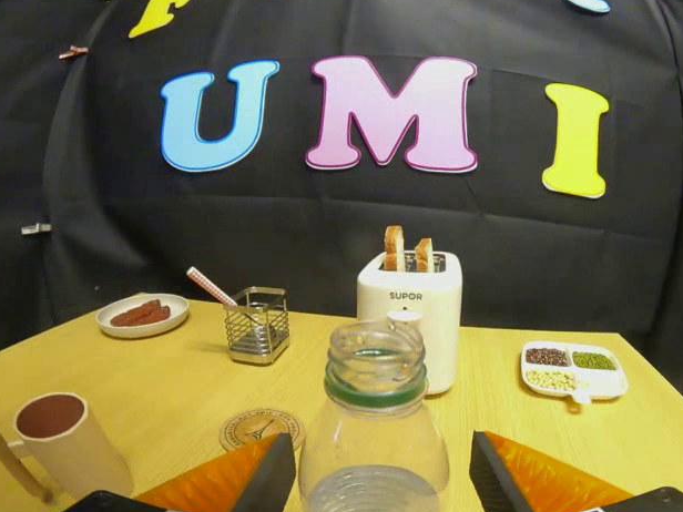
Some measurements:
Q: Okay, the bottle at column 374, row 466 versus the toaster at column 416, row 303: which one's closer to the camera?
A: the bottle
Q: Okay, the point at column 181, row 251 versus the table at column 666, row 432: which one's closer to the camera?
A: the table at column 666, row 432
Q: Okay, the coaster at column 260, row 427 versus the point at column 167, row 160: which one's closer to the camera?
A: the coaster at column 260, row 427
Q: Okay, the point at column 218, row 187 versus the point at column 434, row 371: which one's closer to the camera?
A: the point at column 434, row 371
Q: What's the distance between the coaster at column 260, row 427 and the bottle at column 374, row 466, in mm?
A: 274mm
